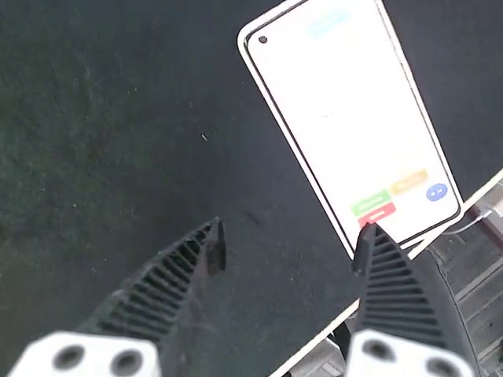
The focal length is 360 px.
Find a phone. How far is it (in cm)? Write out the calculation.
Location: (346, 118)
Opposite edges: (295, 156), (418, 91)
Size in pixels = √((418 − 295)² + (156 − 91)²) = 139 px
Real size ≈ 7.8 cm
Distance from the camera = focal length × real size ÷ size in pixels = 360 × 7.8 ÷ 139 = 20.2 cm
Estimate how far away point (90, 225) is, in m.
0.227
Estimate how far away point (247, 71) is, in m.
0.201
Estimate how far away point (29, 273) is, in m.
0.236
